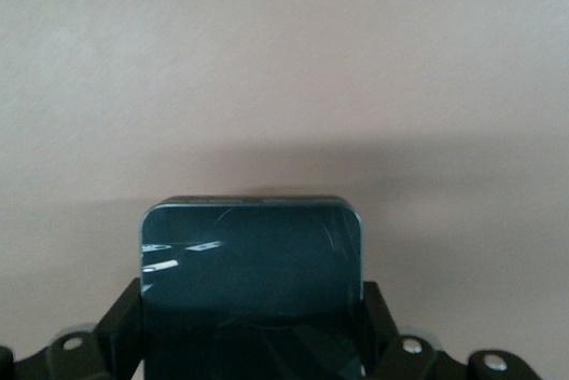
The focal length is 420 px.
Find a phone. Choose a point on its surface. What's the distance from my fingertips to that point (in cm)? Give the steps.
Where the fingertips would meet: at (258, 297), depth ≈ 16.4 cm
Phone: at (253, 279), depth ≈ 13.3 cm
Forward = object depth - fingertip depth = 13.3 - 16.4 = -3.1 cm
Right of the fingertips ≈ 0.0 cm
Down from the fingertips ≈ -1.7 cm
Distance = sqrt(forward^2 + right^2 + down^2) = sqrt((-3.1)^2 + 0.0^2 + (-1.7)^2) = 3.5 cm
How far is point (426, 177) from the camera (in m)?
0.215
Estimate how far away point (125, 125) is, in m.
0.200
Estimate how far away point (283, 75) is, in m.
0.204
